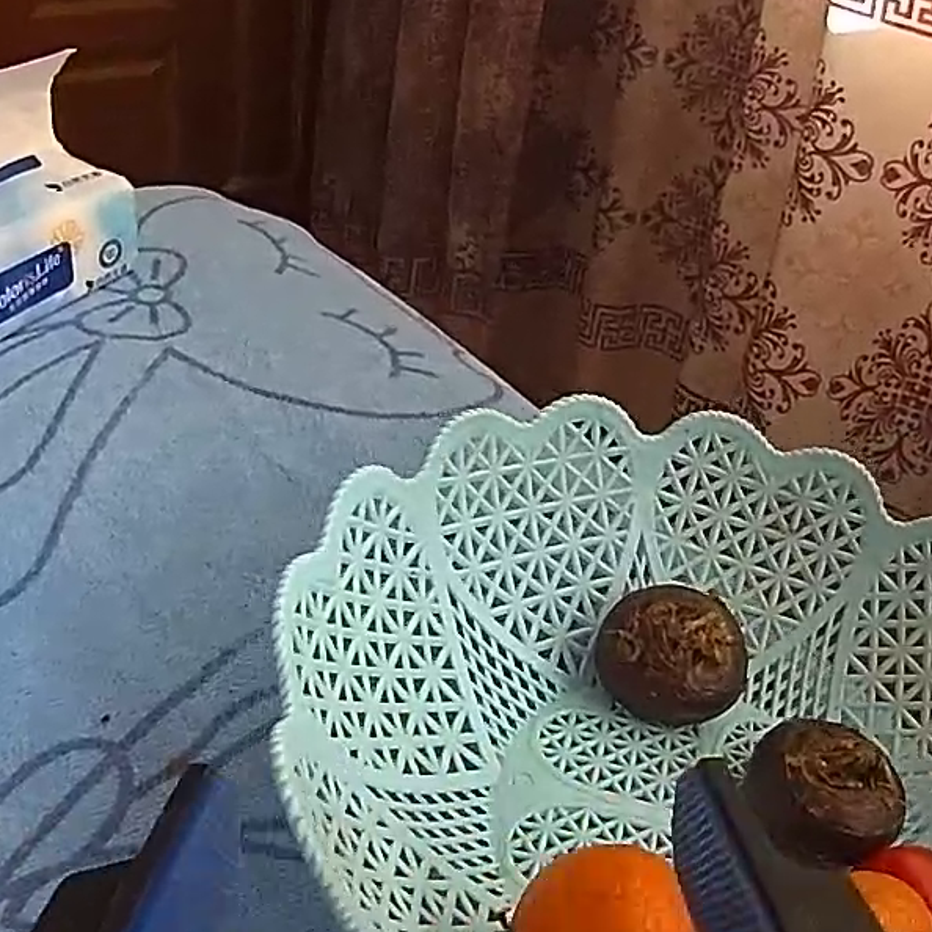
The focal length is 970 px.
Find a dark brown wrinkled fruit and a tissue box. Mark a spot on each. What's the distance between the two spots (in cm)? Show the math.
Dark brown wrinkled fruit: at (669, 648), depth ≈ 24.1 cm
Tissue box: at (14, 245), depth ≈ 33.4 cm
Difference in the image plane ≈ 26.4 cm
Depth difference = 33.4 - 24.1 = 9.3 cm
Straight-line distance = √(difference in the image plane² + depth difference²) = √(26.4² + 9.3²) = 28.0 cm
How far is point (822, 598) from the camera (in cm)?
26.8
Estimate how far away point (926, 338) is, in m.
0.61
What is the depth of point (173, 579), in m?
0.27
